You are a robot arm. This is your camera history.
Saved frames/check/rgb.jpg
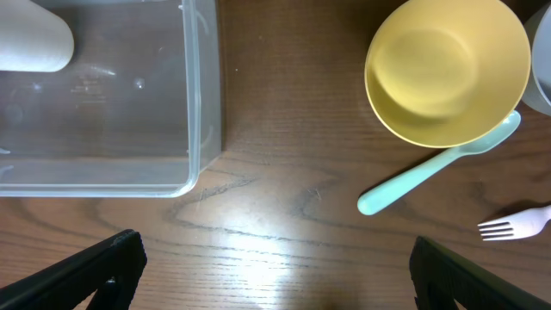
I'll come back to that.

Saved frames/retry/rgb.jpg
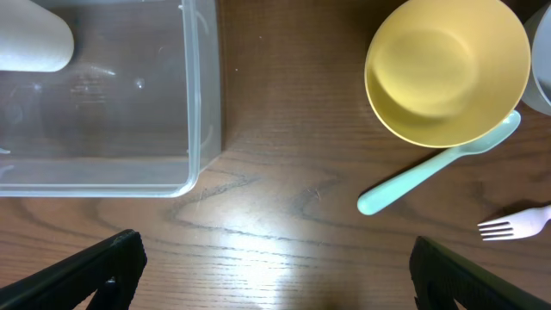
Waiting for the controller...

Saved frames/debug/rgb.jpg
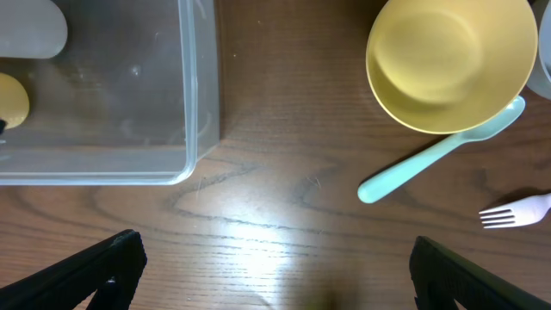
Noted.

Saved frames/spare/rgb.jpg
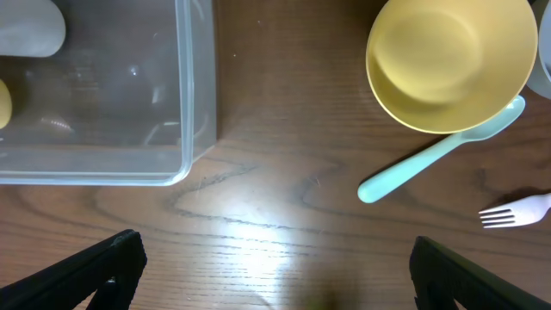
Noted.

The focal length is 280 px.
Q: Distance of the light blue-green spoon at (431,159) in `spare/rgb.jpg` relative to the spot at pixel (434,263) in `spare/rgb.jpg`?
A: about 8 in
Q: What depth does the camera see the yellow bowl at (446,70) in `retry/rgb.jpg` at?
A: about 10 in
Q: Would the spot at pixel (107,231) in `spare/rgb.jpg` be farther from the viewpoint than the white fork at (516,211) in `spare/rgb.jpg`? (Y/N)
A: Y
